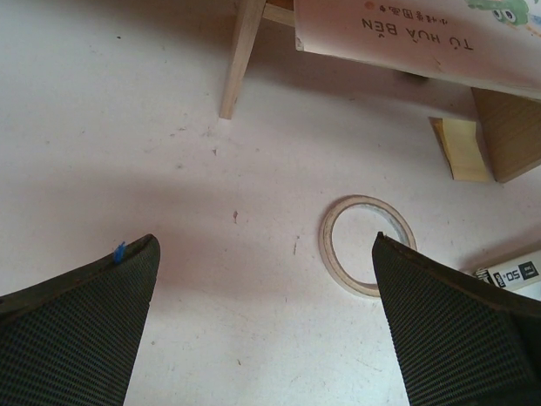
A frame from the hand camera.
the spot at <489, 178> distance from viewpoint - 391 millimeters
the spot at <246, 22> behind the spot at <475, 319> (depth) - 150 millimeters
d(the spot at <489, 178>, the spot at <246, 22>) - 327 millimeters
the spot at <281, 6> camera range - 216 millimeters
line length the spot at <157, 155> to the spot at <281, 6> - 150 millimeters
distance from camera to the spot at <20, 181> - 246 millimeters
